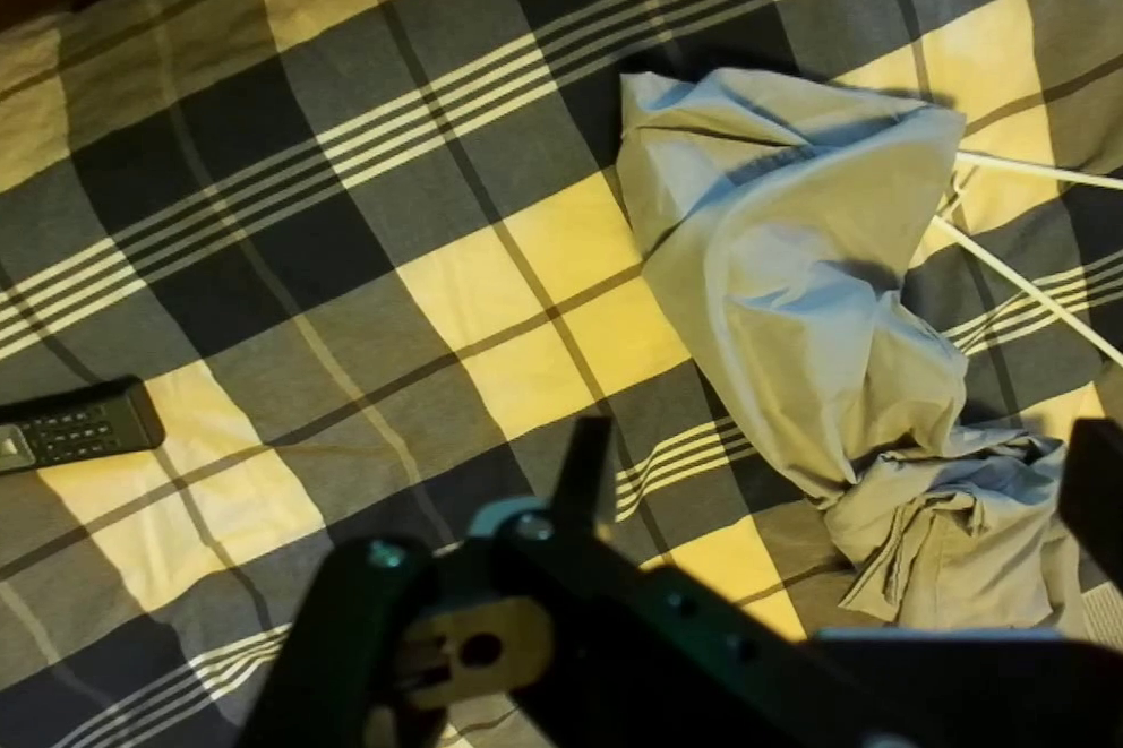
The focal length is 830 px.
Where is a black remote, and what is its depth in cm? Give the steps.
Location: (91, 423)
Opposite edges: (44, 398), (57, 464)
Apparent size = √((57 - 44)² + (464 - 398)²) = 67 px
Physical size ≈ 4.9 cm
Depth = focal length · physical size / apparent size = 830 · 4.9 / 67 = 60.7 cm
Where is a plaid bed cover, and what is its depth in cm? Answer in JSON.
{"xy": [288, 220], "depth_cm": 55.8}
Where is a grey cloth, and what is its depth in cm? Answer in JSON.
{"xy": [780, 169], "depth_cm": 52.4}
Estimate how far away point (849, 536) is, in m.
0.612
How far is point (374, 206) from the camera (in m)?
0.559
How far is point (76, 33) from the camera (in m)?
0.518
